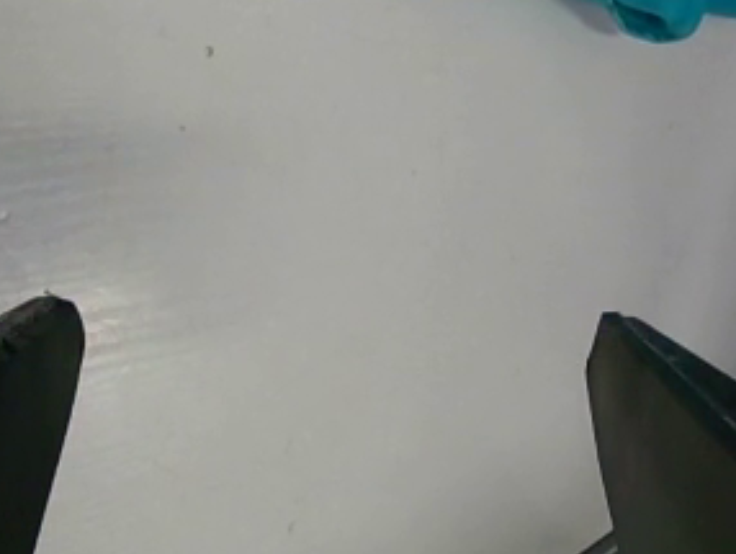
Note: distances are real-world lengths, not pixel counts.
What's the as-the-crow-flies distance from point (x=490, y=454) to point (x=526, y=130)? 6.0 inches.
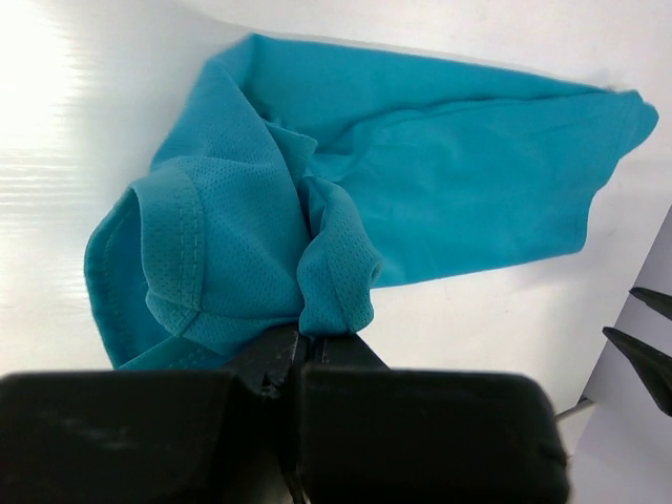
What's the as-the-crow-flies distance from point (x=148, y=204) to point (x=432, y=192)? 10.2 inches.
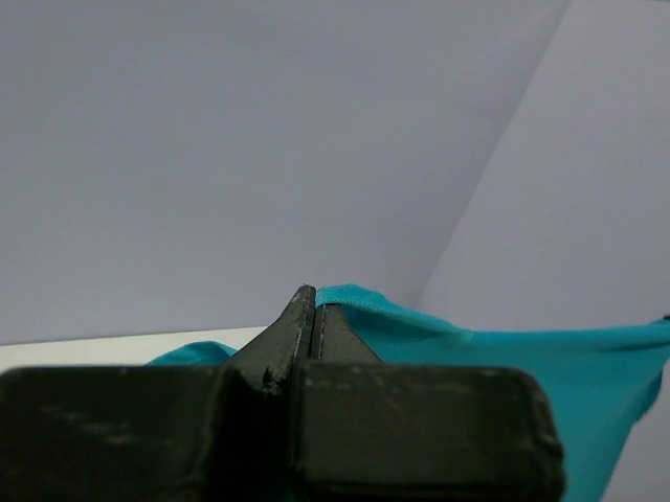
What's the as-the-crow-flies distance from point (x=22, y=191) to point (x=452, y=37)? 30.0 inches.
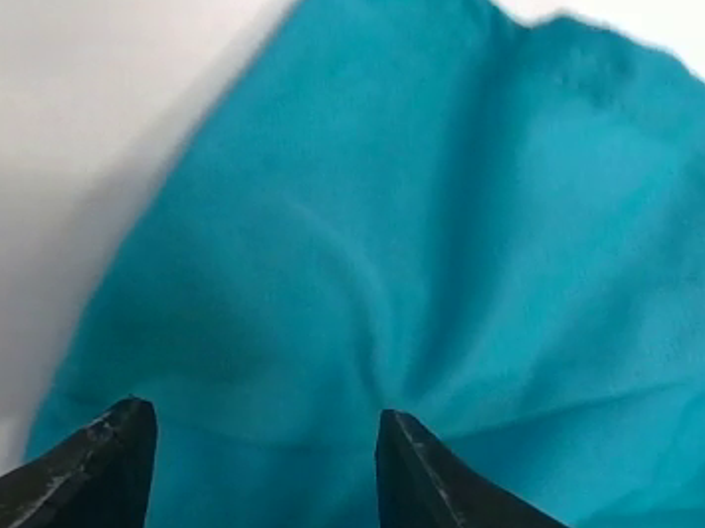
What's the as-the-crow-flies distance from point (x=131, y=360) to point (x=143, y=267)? 0.8 inches.
